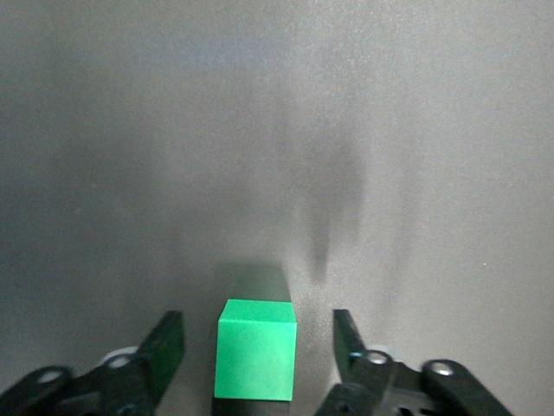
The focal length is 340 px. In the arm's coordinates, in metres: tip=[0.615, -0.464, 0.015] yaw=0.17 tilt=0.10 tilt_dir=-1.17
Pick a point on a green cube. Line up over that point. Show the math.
Green cube: pixel (256, 329)
Where the gripper would land: (258, 338)
Error right in the picture: about 0.001 m
Error up in the picture: about 0.022 m
Picture right, in the arm's axes = (cos(yaw), sin(yaw)) = (cos(0.17), sin(0.17)) = (0.986, 0.169)
Picture up, in the arm's axes = (-sin(yaw), cos(yaw)) = (-0.169, 0.986)
Move = error right * picture right + error up * picture up = 0.001 * (0.986, 0.169) + 0.022 * (-0.169, 0.986) = (-0.003, 0.022) m
New position = tip + move = (0.615, -0.464) + (-0.003, 0.022) = (0.612, -0.442) m
Length of the move = sqrt((-0.003)^2 + 0.022^2) = 0.022 m
Lined up before moving (within 0.02 m)? 0.022 >= 0.02, so no
